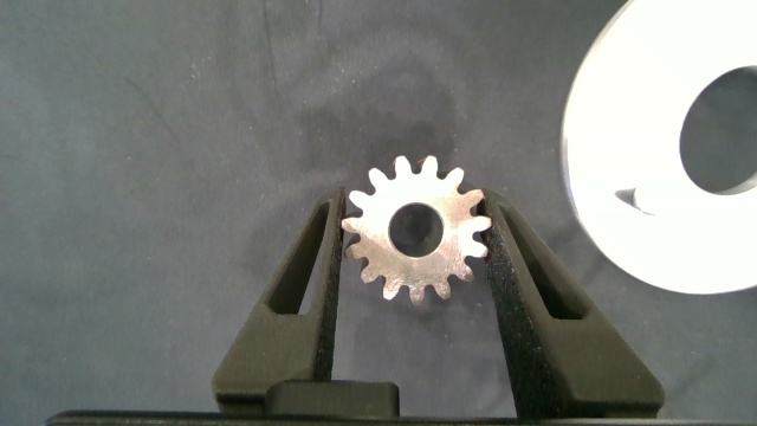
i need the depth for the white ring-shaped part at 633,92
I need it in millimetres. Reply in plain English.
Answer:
Maybe 150 mm.
